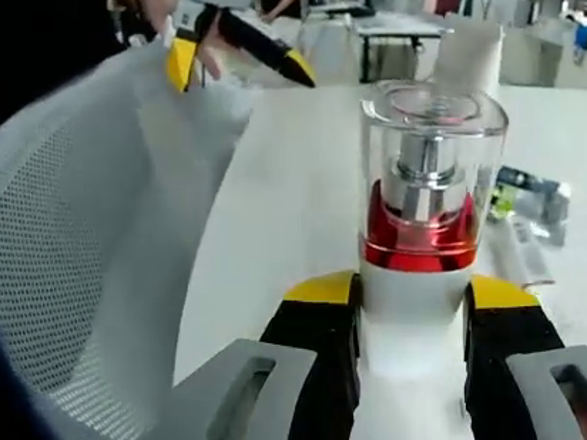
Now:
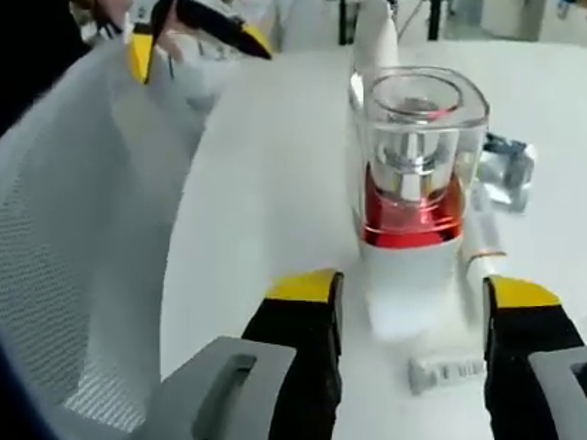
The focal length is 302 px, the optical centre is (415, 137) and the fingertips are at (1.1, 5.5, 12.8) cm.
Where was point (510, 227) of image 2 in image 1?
[552, 258]
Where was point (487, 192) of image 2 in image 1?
[530, 227]
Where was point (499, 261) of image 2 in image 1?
[548, 288]
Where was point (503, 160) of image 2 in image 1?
[539, 197]
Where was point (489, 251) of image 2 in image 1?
[535, 280]
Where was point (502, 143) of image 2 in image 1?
[534, 180]
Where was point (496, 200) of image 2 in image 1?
[535, 233]
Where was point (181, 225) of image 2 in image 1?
[208, 244]
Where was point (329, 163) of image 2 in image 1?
[349, 199]
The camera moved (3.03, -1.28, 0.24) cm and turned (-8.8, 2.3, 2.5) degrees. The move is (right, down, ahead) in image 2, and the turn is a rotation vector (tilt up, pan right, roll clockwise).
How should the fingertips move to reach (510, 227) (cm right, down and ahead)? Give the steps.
Same point in image 1: (552, 258)
Lens distortion: too large to triangulate
Depth by eye ≈ 25.6 cm
Right of the camera ≈ 8.6 cm
Down from the camera ≈ 8.1 cm
Offset = (right, down, depth) - fingertips = (8.6, 8.1, 25.6) - (1.1, 5.5, 12.8) = (7.5, 2.6, 12.8) cm
Would closing now pinch that exact spot? no
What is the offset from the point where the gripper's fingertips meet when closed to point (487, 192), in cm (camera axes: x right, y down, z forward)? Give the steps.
Same point in image 1: (530, 227)
Lens distortion: too large to triangulate
Depth by eye ≈ 28.0 cm
Right of the camera ≈ 6.9 cm
Down from the camera ≈ 5.3 cm
Offset = (right, down, depth) - fingertips = (6.9, 5.3, 28.0) - (1.1, 5.5, 12.8) = (5.8, -0.2, 15.2) cm
Would closing now pinch that exact spot? no
